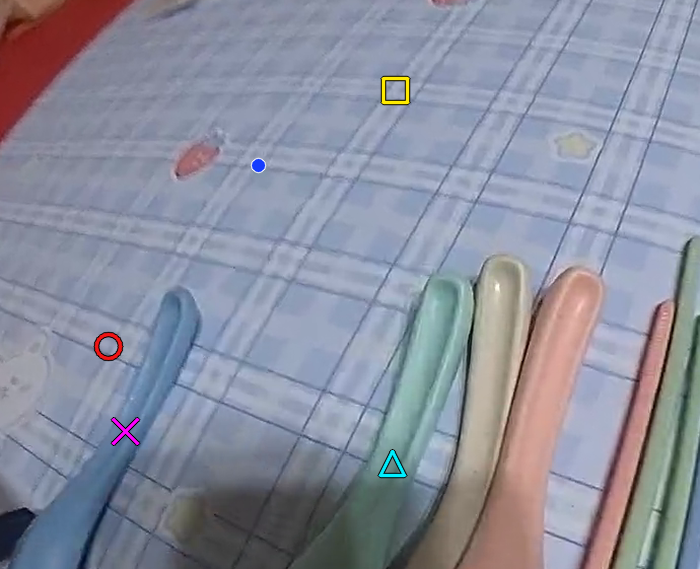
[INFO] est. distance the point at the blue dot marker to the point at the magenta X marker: 5.1 inches
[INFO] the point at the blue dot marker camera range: 10.9 inches
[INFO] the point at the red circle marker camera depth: 9.7 inches
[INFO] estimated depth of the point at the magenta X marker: 8.2 inches
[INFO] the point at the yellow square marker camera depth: 10.9 inches
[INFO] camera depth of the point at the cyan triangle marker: 6.6 inches
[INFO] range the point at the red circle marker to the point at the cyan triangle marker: 5.5 inches
